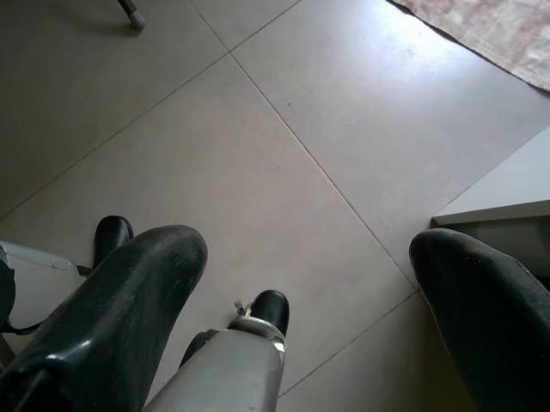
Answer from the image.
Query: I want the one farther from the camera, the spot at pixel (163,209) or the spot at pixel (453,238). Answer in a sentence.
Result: From the camera's viewpoint, the farther of the spot at pixel (163,209) and the spot at pixel (453,238) is the spot at pixel (163,209).
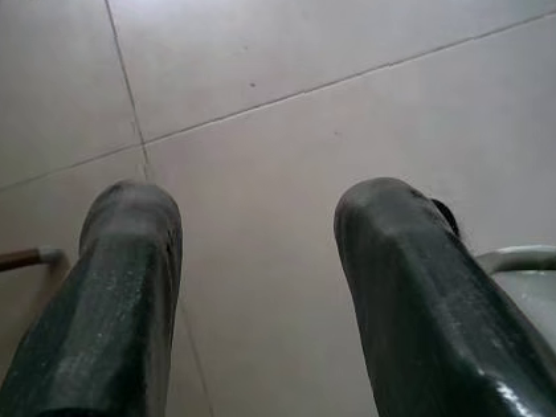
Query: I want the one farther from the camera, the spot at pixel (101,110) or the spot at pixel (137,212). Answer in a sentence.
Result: From the camera's viewpoint, the farther of the spot at pixel (101,110) and the spot at pixel (137,212) is the spot at pixel (101,110).
